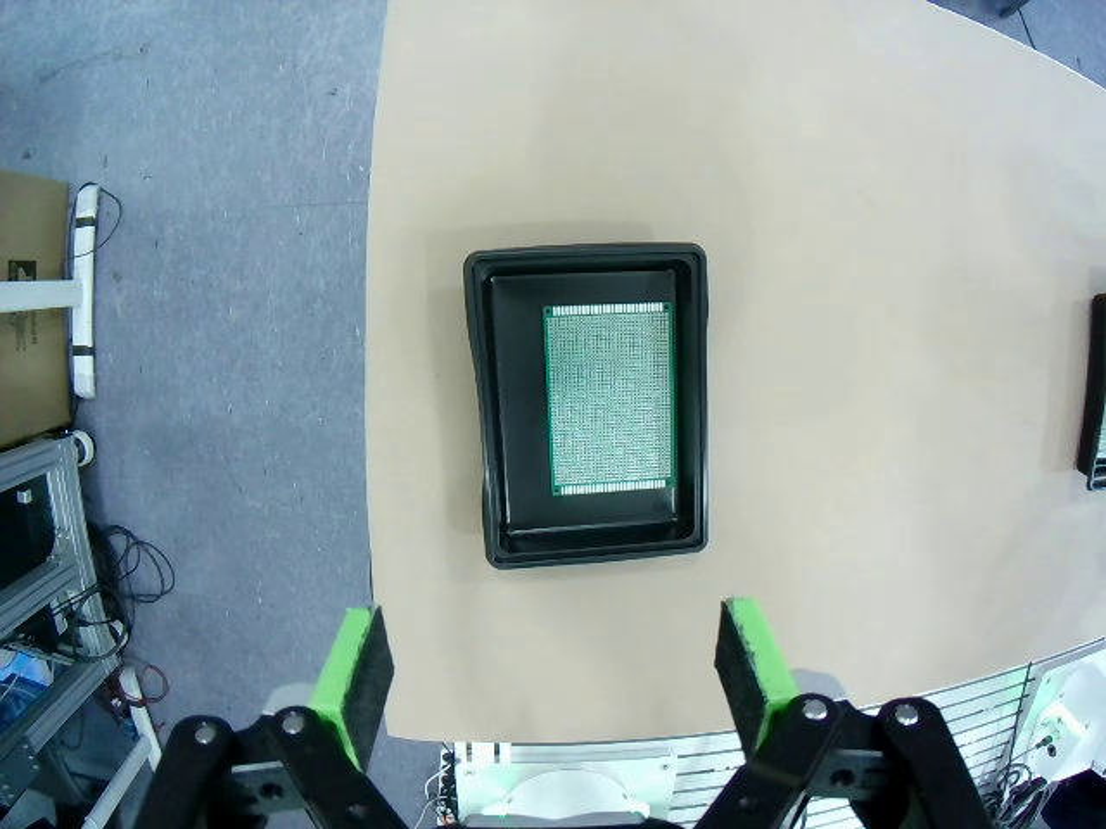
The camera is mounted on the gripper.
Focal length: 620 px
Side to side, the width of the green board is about 79 millimeters.
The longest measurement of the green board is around 120 millimeters.
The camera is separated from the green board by 387 millimeters.
